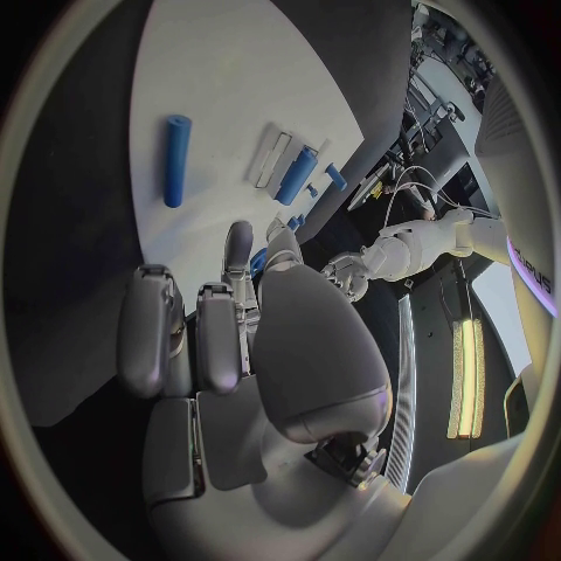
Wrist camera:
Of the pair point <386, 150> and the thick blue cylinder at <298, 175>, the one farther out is point <386, 150>.
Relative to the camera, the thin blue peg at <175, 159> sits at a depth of seven centimetres.
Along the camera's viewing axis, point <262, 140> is twelve centimetres out.
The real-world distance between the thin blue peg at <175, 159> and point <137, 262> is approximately ten centimetres.
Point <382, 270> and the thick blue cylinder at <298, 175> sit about twenty-nine centimetres from each other.
